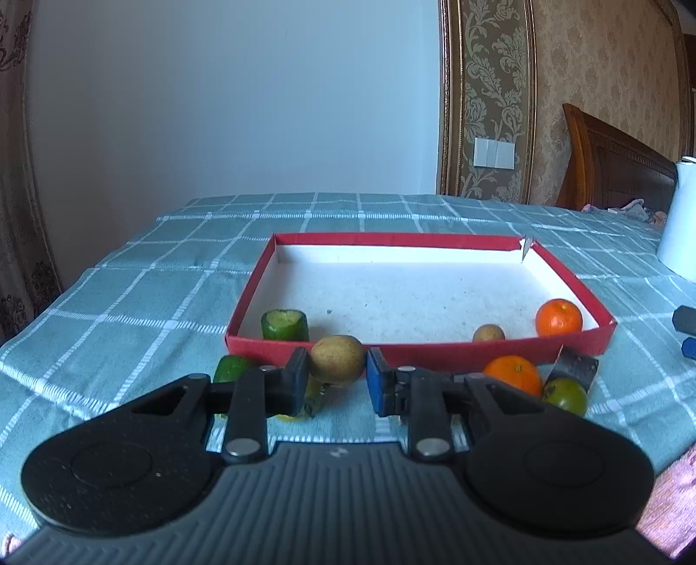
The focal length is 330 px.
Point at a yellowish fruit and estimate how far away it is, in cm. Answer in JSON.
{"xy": [337, 357], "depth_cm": 13.2}
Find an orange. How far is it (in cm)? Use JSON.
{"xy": [513, 369], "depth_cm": 16.7}
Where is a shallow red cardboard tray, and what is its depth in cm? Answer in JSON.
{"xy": [457, 356], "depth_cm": 19.3}
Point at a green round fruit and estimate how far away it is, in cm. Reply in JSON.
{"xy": [564, 393], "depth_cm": 15.0}
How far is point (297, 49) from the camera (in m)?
0.696
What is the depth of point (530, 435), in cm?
5.9
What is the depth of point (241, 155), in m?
0.794
